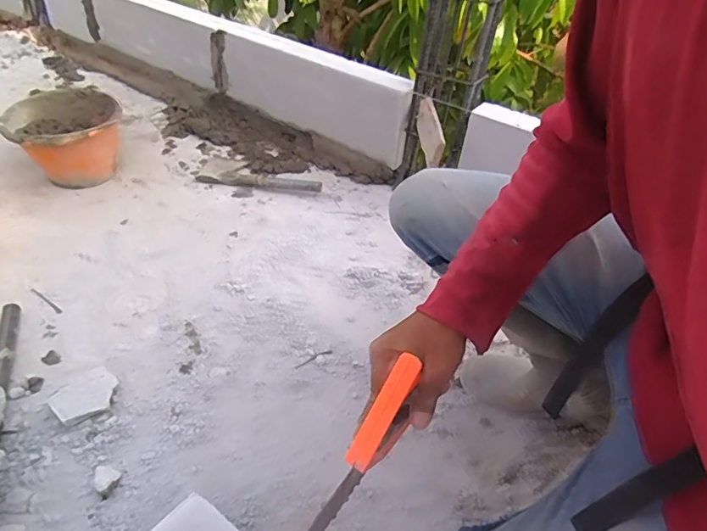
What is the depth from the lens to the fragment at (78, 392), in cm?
74.8
